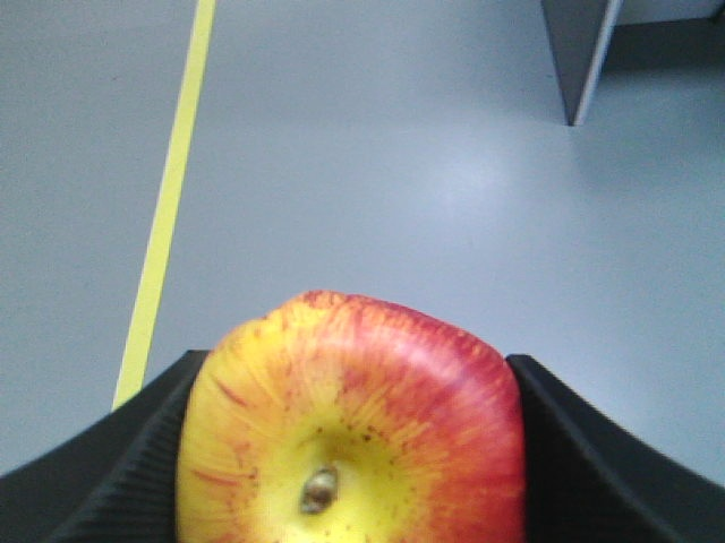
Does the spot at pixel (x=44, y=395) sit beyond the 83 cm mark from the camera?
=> Yes
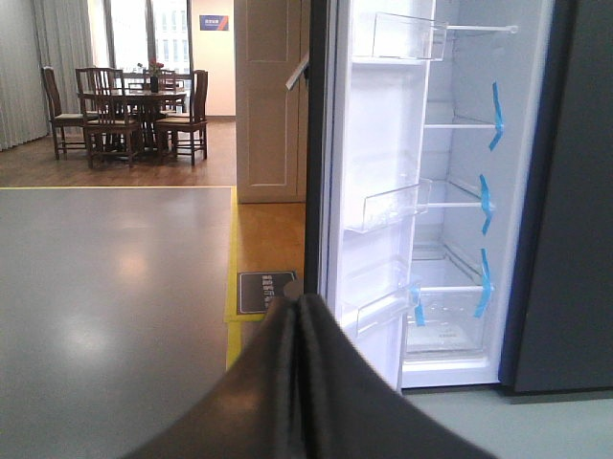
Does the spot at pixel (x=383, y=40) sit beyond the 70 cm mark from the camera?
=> Yes
